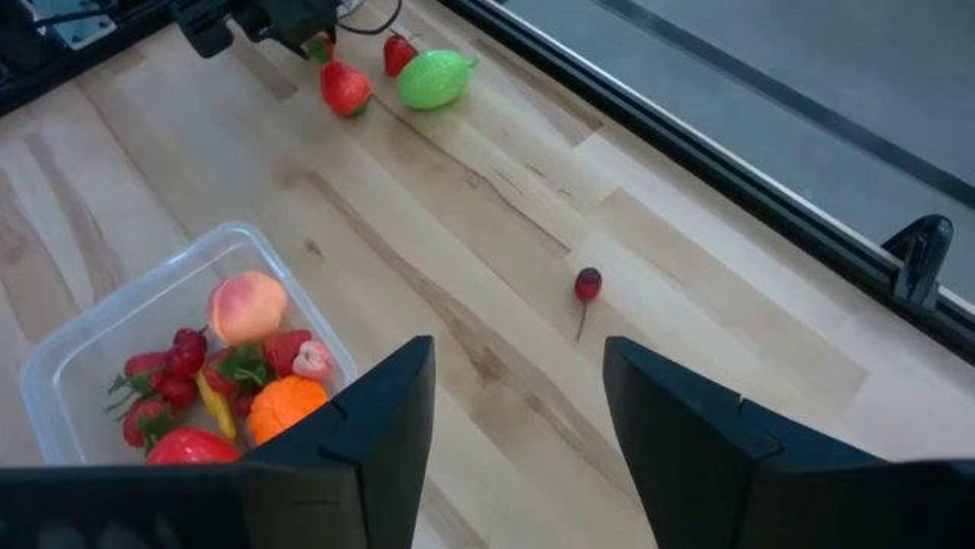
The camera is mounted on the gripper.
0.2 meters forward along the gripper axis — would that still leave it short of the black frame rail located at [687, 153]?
Yes.
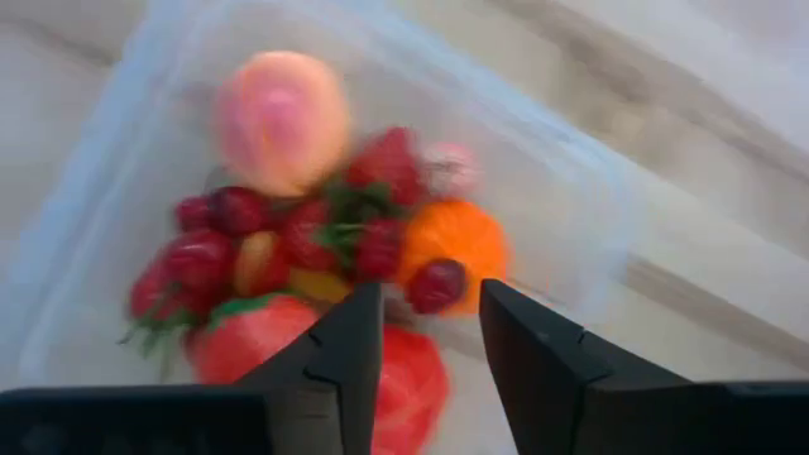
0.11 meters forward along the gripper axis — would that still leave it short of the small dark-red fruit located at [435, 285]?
No.
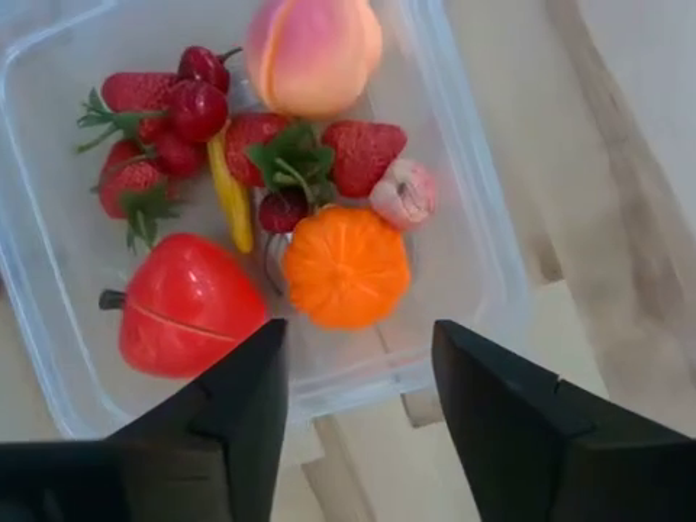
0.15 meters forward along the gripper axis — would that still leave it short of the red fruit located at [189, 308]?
No.
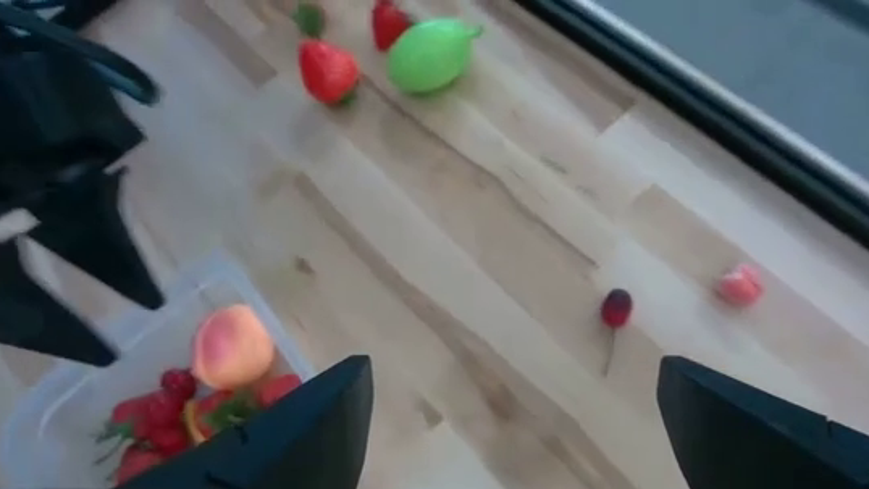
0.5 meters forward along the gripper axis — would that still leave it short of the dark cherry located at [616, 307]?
No.
